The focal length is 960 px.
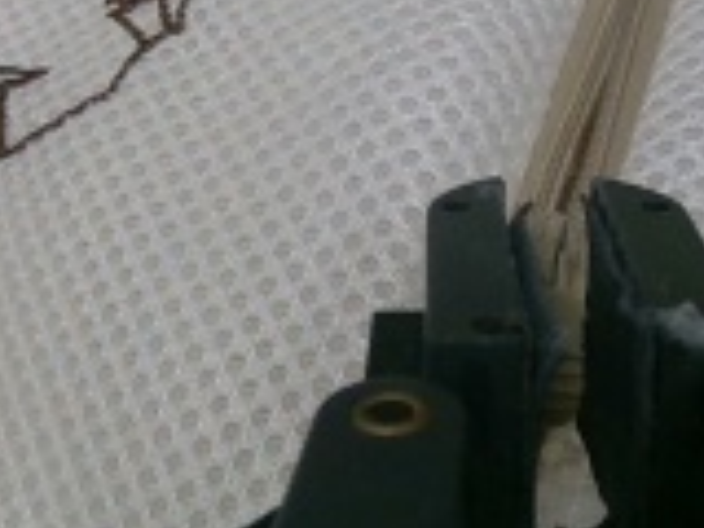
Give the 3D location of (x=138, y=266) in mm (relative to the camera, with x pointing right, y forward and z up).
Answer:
(-25, 117, 0)

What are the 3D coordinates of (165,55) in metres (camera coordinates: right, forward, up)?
(-0.028, 0.150, 0.032)

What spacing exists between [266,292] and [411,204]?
2.2 cm

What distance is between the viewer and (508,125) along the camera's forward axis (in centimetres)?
12.9

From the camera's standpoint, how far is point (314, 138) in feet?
0.43

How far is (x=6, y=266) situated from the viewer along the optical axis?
0.12 m

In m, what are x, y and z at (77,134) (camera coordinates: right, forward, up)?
(-0.037, 0.133, 0.018)

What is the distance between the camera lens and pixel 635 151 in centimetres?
12.9

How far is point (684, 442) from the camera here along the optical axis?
7.2 cm

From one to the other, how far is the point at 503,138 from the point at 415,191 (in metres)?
0.01

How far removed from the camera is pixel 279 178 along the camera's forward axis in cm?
12.6

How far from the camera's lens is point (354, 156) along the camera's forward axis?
0.13 metres

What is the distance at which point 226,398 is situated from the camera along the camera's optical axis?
4.18 inches

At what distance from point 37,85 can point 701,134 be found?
3.89 inches

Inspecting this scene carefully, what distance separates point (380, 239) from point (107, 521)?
44mm

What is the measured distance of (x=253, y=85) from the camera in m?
0.14
